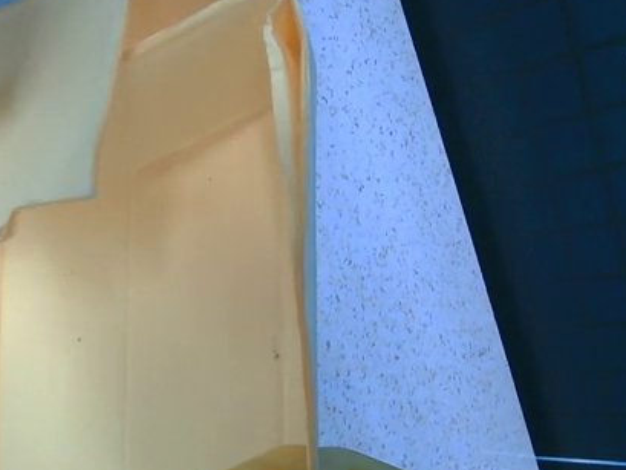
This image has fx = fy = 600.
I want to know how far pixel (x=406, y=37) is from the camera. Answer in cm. 39.7 centimeters
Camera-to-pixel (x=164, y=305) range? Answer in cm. 13.7 centimeters
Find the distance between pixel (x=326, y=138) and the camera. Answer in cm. 31.2 centimeters
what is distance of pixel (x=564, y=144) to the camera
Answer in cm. 39.6 centimeters
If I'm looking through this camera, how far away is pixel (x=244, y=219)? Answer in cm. 13.0 centimeters
